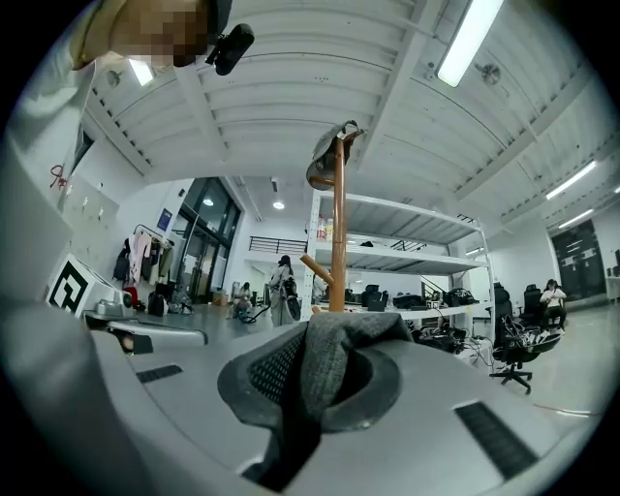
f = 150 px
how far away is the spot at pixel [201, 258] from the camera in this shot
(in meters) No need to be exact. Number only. 4.00
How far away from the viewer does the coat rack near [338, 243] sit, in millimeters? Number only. 320
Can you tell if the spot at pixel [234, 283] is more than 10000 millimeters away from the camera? No
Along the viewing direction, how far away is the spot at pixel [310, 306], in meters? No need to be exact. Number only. 0.79
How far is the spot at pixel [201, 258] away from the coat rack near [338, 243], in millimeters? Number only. 5186
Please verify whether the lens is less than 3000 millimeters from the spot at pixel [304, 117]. Yes
